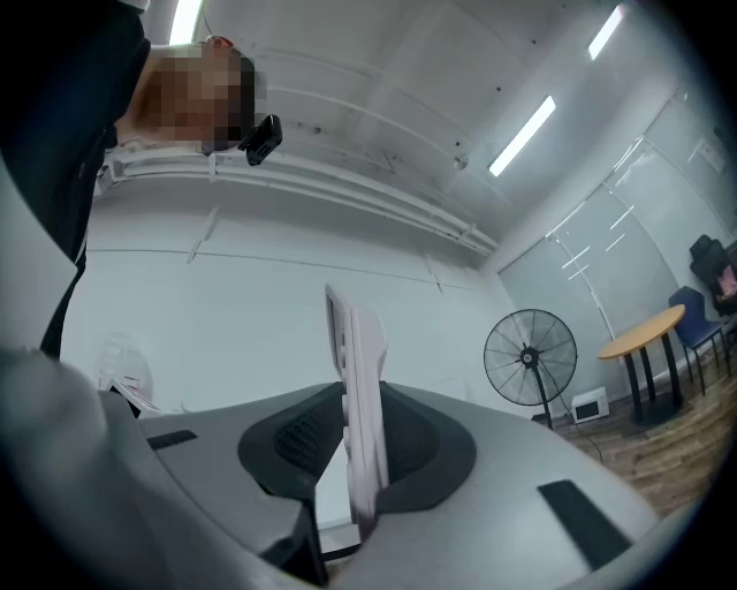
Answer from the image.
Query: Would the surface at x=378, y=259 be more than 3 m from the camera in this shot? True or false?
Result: False.
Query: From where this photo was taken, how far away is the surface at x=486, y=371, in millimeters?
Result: 1222 mm.
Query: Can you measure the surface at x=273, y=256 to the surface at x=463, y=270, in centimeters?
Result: 248.1 cm.
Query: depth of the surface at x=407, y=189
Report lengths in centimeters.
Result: 193.3 cm.
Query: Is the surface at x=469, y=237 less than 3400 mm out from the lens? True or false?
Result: True.
